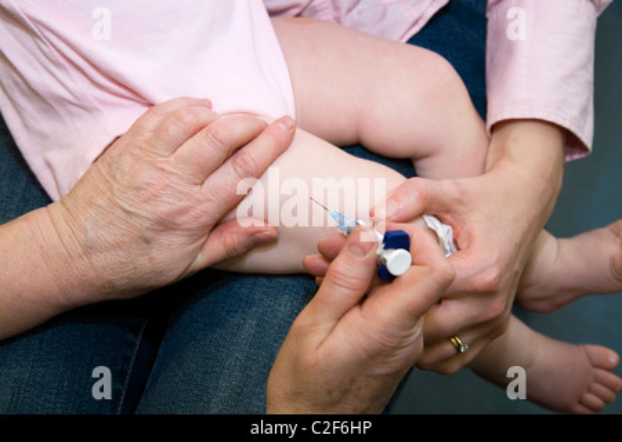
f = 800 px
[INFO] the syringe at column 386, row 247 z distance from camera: 47 centimeters
